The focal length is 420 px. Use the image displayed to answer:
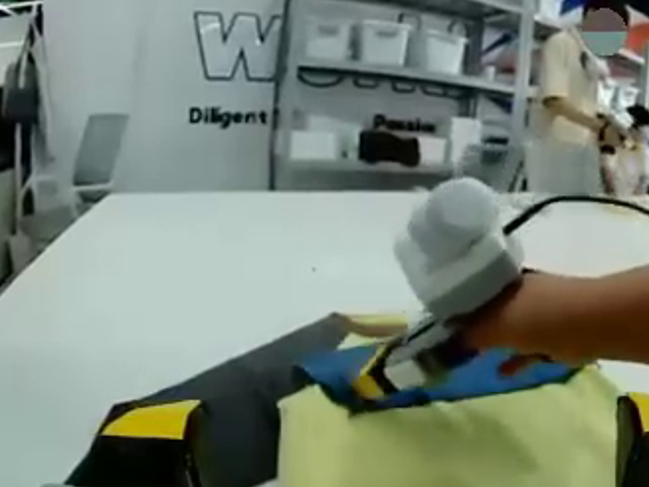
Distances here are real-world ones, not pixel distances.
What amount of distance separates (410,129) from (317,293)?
2661mm

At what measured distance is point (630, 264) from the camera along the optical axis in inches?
26.19

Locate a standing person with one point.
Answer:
[576,109]

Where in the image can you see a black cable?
[590,198]

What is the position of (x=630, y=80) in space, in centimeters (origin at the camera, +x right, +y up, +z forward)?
(282.4, 155.3, 296.6)

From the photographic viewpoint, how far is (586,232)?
889 mm

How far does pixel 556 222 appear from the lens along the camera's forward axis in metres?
0.977

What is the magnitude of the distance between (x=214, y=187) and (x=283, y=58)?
0.955 metres

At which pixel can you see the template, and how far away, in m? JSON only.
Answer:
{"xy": [240, 387], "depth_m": 0.351}

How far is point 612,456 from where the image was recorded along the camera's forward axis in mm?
239

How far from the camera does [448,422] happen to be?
1.017 ft

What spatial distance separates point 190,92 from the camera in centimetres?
251.7

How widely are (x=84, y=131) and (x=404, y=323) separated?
2398 mm

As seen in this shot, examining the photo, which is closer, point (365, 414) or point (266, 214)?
point (365, 414)

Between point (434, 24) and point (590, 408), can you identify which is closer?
point (590, 408)

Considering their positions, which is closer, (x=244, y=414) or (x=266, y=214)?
(x=244, y=414)

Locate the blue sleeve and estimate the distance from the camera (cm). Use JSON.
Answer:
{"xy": [477, 377], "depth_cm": 36.0}

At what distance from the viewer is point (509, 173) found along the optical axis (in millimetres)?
2046

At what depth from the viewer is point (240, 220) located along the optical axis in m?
0.876

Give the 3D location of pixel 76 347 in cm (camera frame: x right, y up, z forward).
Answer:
(-27.2, -11.2, 38.4)

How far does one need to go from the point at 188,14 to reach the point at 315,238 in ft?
7.587
